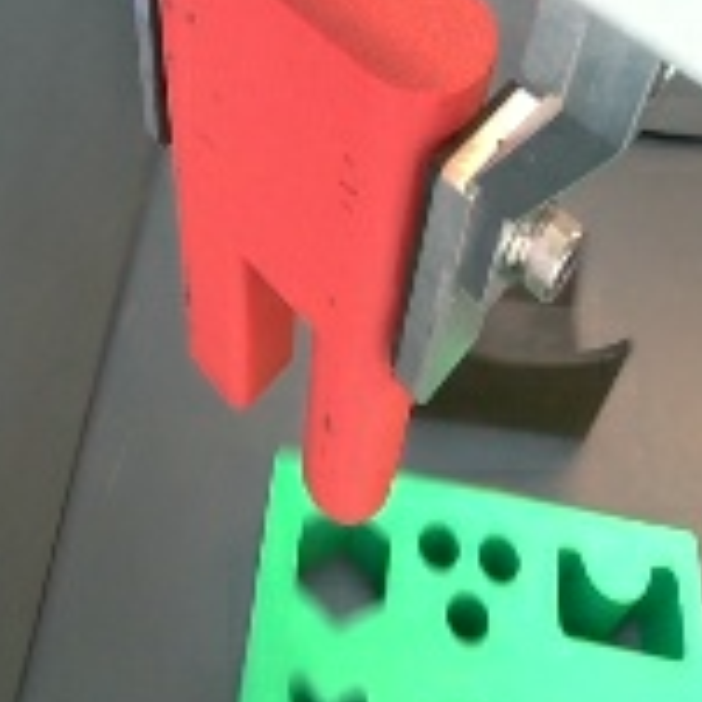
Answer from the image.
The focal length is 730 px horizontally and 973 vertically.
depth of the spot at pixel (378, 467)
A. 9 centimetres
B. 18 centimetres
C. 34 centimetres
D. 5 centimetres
B.
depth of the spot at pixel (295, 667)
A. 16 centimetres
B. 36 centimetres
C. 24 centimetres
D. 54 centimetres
B.
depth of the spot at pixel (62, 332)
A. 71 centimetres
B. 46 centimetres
B.
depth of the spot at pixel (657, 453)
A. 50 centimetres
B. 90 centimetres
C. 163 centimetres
A.
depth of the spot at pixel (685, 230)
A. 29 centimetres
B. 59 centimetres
B.
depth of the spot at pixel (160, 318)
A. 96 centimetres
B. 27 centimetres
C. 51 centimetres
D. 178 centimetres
C.
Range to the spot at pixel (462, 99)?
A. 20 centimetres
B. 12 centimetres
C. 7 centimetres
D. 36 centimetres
B.
